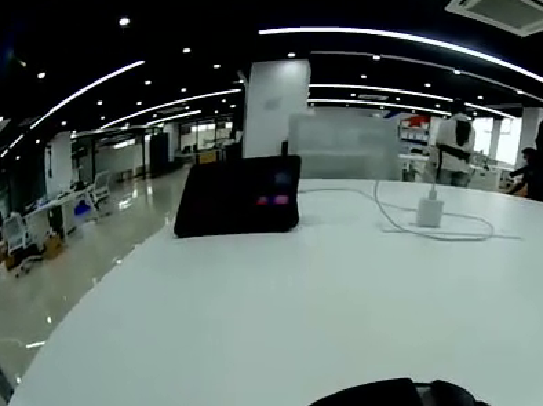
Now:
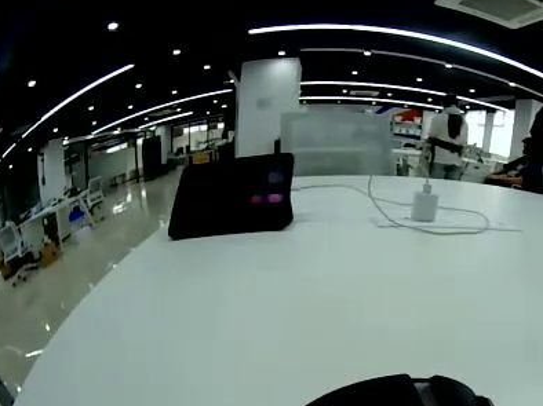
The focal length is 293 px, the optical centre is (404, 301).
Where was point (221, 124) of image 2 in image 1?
[229, 124]
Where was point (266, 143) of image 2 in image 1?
[274, 145]
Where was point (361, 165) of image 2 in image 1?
[368, 170]
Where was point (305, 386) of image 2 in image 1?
[308, 388]
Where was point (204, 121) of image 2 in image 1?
[212, 120]
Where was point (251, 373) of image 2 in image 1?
[253, 372]
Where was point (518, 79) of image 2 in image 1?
[526, 86]
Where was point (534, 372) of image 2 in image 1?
[535, 379]
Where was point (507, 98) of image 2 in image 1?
[515, 106]
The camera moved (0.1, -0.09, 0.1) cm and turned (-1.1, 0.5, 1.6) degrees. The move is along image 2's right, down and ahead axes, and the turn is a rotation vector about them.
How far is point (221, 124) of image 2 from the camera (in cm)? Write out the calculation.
In image 1: (229, 124)
Lens distortion: too large to triangulate
Estimated depth ≈ 386.6 cm
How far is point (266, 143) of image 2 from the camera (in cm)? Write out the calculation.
In image 1: (274, 145)
Lens distortion: too large to triangulate
Estimated depth ≈ 373.2 cm
